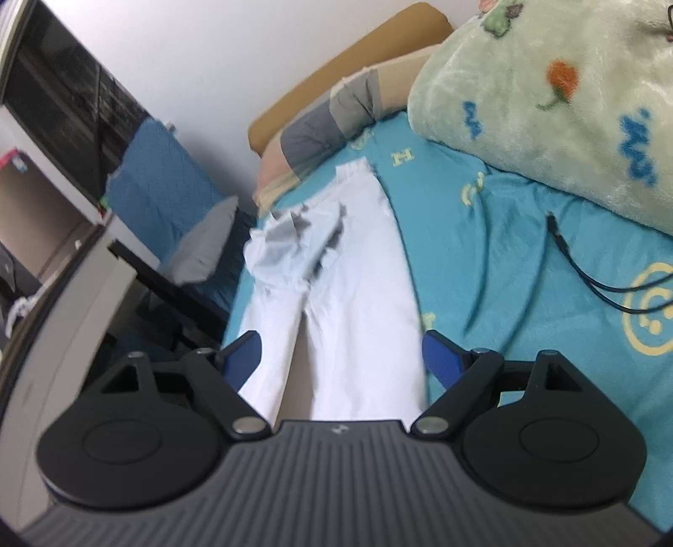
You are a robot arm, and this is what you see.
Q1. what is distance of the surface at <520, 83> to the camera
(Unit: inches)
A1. The distance from the camera to the surface at <520, 83> is 10.3 inches.

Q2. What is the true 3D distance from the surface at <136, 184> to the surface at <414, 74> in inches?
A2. The direct distance between the surface at <136, 184> and the surface at <414, 74> works out to 50.7 inches.

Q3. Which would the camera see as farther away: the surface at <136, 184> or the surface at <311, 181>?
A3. As for the surface at <136, 184> and the surface at <311, 181>, the farther away is the surface at <136, 184>.

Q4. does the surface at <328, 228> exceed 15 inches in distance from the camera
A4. yes

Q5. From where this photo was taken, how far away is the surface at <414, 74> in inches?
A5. The camera sees the surface at <414, 74> at a depth of 25.3 inches.

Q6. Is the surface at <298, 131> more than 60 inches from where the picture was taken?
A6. no

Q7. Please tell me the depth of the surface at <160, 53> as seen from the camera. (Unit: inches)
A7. Judging by eye, the surface at <160, 53> is 37.4 inches from the camera.

